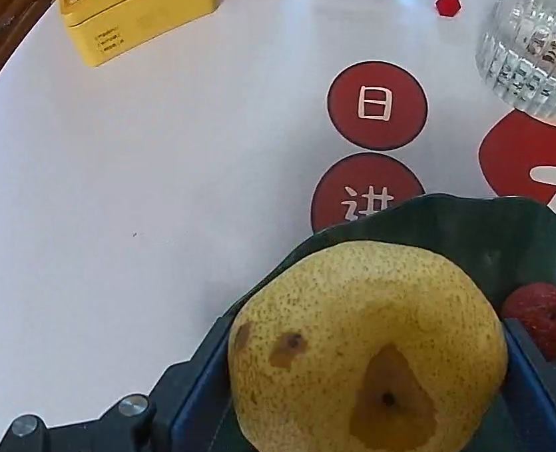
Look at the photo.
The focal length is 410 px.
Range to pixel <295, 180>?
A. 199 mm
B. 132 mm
A. 199 mm
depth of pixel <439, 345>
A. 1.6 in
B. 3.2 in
B. 3.2 in
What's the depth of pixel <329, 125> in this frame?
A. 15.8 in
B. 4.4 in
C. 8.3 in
C. 8.3 in
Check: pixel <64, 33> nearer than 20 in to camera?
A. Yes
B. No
A. Yes
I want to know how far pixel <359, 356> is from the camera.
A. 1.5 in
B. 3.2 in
B. 3.2 in
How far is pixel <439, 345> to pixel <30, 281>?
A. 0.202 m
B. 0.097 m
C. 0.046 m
A. 0.202 m
